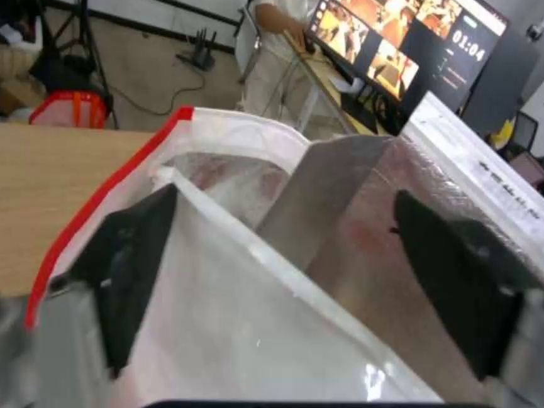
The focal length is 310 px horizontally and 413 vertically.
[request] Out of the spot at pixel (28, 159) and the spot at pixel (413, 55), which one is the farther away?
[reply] the spot at pixel (413, 55)
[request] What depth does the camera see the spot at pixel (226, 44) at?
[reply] around 301.4 cm
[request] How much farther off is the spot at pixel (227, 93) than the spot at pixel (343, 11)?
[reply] around 150.0 cm
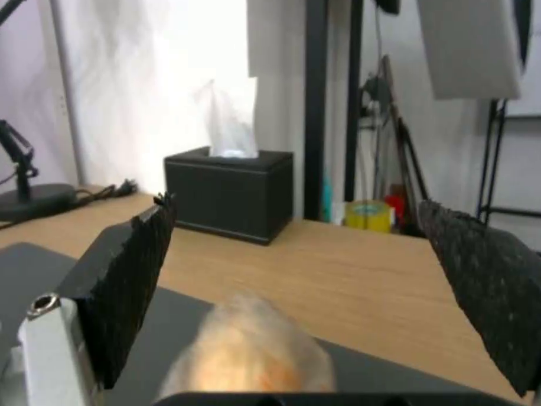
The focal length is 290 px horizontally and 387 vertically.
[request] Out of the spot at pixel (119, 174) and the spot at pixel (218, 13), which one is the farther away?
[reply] the spot at pixel (119, 174)
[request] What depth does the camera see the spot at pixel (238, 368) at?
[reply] around 17.0 cm
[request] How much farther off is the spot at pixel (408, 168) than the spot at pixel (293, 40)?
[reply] around 177.0 cm
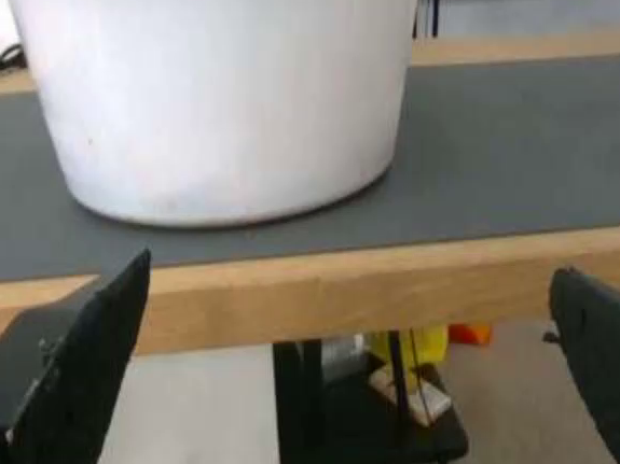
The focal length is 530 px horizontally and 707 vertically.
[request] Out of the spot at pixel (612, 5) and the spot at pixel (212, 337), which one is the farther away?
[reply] the spot at pixel (612, 5)
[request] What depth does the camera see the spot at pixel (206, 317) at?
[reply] around 22.5 cm
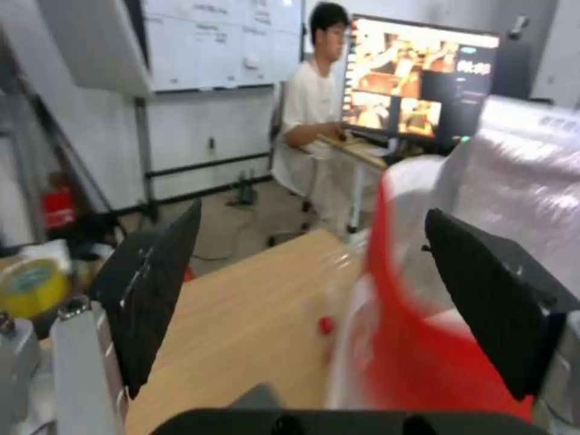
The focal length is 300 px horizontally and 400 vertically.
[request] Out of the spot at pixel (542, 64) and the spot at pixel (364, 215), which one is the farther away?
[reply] the spot at pixel (542, 64)
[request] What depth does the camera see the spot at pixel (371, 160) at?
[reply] around 138.4 cm
